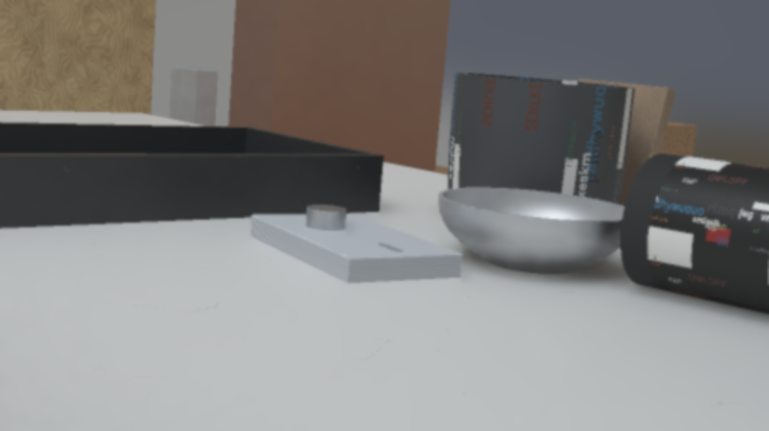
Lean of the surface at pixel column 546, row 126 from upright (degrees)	1
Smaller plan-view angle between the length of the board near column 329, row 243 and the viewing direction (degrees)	32
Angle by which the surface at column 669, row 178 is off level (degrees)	43
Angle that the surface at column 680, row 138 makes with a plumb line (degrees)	0
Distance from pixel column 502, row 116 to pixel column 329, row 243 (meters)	0.170
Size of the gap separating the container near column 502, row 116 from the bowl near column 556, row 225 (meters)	0.017
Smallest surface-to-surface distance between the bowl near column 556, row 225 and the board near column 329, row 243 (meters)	0.014
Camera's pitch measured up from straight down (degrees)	81
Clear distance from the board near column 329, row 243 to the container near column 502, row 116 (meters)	0.084
